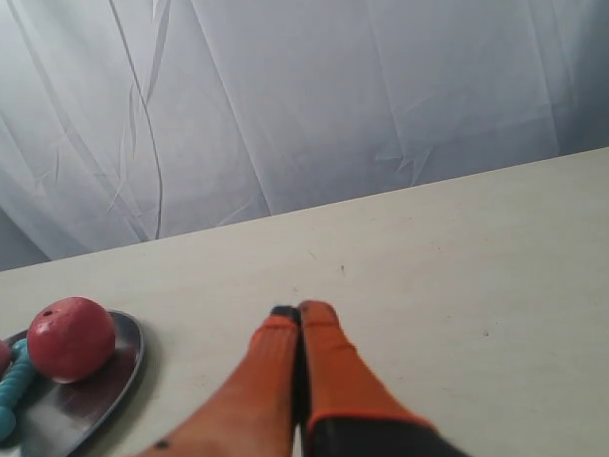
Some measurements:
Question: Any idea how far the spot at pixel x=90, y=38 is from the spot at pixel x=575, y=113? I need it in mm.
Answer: roughly 777 millimeters

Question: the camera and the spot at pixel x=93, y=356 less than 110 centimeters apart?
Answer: yes

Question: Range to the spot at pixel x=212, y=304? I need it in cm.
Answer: roughly 56.8 centimeters

